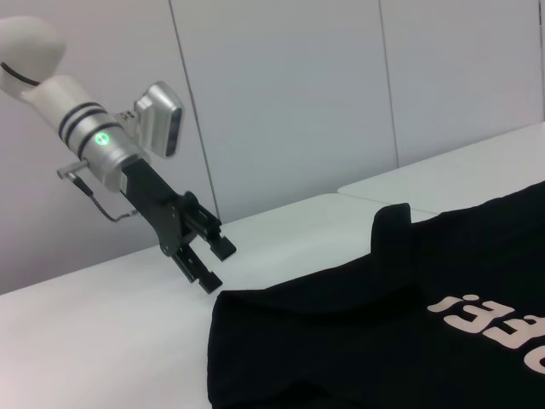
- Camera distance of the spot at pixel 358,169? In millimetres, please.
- about 1026 mm
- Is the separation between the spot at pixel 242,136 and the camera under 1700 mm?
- yes
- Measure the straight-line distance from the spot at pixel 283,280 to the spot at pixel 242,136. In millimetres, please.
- about 391 mm
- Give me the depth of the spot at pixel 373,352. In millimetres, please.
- about 413 mm
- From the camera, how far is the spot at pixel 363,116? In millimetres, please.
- about 1004 mm
